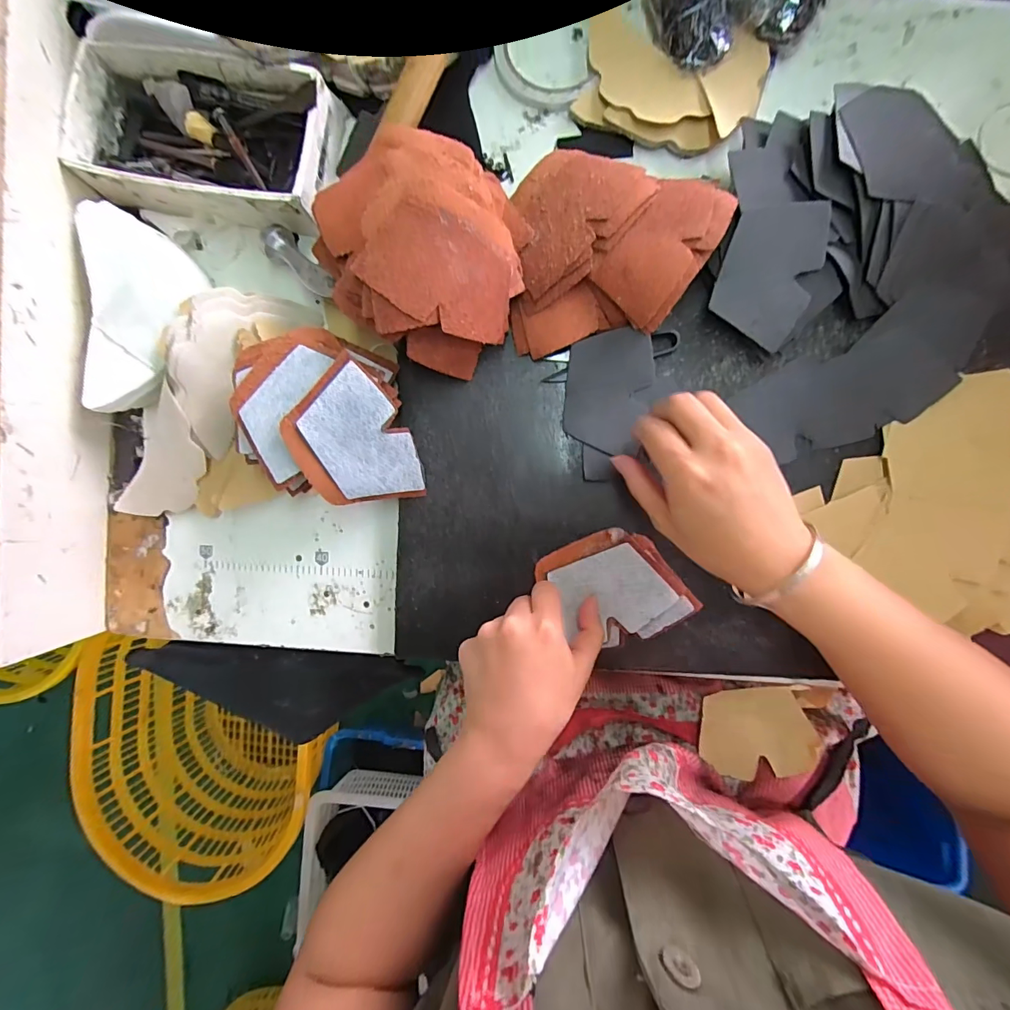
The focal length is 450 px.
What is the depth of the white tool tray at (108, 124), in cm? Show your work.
Edge pixels: (64, 107), (342, 153)
Actual size ≈ 21.6 cm
Size in the image = √((342 - 64)² + (153 - 107)²) = 282 px
Depth = focal length × actual size / size in the image = 450 × 21.6 / 282 = 34.5 cm
